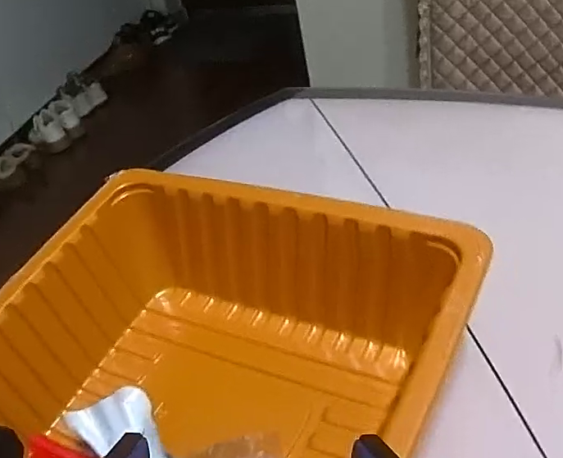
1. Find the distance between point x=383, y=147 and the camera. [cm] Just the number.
45.4
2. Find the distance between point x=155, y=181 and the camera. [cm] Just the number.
33.6
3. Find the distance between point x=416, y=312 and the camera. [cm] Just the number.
28.5
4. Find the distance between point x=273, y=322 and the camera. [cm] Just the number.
32.9
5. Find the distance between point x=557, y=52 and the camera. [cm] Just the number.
96.9
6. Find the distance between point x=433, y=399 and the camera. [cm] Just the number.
20.3
